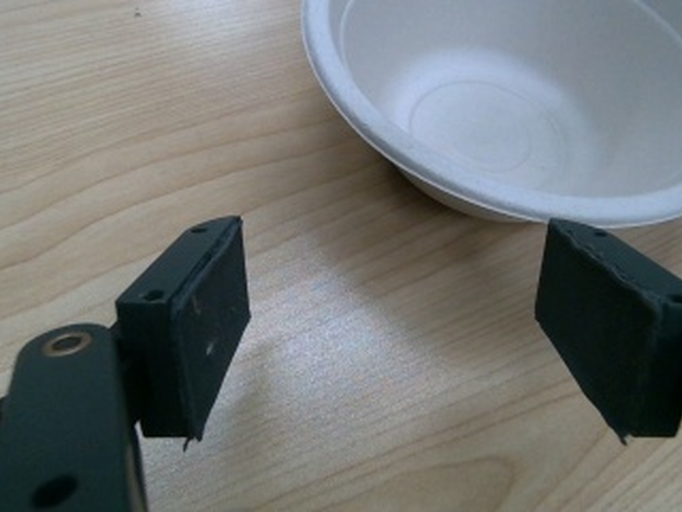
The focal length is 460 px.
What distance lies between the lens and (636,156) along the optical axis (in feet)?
0.47

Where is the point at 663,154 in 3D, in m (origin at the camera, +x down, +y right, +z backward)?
(-0.031, 0.098, -0.134)

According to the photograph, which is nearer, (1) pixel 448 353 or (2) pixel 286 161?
(1) pixel 448 353

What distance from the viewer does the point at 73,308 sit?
0.435 ft

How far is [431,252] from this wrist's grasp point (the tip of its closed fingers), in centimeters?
4.4

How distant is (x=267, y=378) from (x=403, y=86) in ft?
0.39

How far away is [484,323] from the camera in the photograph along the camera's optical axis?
0.448 ft

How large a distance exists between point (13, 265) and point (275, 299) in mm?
76

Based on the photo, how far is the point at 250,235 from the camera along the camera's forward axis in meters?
0.15

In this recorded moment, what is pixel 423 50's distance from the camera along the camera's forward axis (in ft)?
0.59

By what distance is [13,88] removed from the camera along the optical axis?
0.17 metres

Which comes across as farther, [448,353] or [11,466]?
[448,353]

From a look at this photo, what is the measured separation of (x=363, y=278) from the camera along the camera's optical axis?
5.58 inches

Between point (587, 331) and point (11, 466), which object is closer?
point (11, 466)

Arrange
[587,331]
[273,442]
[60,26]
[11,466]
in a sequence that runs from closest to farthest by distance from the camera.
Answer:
[11,466] → [587,331] → [273,442] → [60,26]

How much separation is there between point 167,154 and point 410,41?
9.9cm

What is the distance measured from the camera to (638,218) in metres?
0.10

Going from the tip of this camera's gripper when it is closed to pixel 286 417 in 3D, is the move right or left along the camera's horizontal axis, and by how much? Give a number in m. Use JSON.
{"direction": "left", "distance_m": 0.024}

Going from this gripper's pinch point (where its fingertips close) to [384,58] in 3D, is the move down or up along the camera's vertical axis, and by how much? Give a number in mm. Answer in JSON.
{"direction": "up", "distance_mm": 68}

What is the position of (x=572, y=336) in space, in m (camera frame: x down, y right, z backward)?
(0.016, 0.046, -0.089)

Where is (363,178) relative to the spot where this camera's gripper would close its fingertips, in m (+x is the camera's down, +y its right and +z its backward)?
(-0.022, -0.002, -0.053)

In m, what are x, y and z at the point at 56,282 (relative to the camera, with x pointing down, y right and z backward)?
(0.008, -0.081, -0.136)

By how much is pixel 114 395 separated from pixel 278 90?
0.475ft

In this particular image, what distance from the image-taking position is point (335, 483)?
114 mm

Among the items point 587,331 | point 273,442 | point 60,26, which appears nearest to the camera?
point 587,331

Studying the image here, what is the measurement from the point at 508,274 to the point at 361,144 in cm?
6.9

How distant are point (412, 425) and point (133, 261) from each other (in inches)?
3.67
